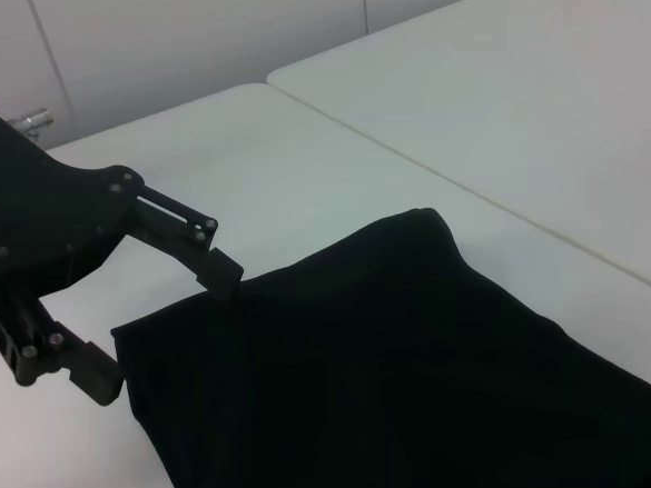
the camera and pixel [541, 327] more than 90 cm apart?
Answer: no
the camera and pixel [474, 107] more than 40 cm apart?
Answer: yes
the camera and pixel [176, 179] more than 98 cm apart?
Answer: no
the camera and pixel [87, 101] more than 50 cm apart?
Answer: yes
